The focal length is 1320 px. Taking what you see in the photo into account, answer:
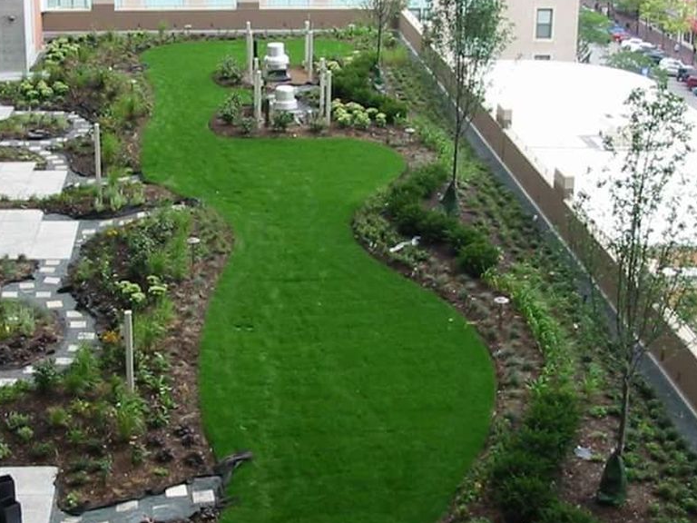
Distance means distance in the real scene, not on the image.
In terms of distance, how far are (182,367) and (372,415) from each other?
3022 millimetres

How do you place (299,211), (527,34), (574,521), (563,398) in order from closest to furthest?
(574,521), (563,398), (299,211), (527,34)

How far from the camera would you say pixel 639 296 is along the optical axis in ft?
53.3

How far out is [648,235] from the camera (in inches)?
639

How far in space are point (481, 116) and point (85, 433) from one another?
57.9 feet

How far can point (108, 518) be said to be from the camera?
51.1ft

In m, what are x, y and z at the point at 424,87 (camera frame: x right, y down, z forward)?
(1.92, -4.43, 34.09)

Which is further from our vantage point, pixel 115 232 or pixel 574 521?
pixel 115 232

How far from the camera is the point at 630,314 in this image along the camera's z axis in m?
16.4

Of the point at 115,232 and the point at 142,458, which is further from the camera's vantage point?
the point at 115,232

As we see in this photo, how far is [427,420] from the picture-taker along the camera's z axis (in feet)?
60.2

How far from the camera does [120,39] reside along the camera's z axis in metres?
38.5

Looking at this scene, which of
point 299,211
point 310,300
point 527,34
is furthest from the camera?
point 527,34

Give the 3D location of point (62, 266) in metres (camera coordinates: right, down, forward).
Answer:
(-5.09, 0.09, 23.25)

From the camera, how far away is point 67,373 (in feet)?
60.2

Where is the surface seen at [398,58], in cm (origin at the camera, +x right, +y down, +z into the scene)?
(138, -563, 3708)

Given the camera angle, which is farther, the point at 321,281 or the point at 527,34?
the point at 527,34

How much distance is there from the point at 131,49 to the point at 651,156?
24481mm

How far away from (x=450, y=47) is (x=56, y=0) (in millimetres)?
19095

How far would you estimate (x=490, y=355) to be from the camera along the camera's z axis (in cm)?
2038

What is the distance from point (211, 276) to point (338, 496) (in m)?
7.44

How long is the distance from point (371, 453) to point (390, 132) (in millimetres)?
14785

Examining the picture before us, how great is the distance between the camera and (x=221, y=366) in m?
19.6
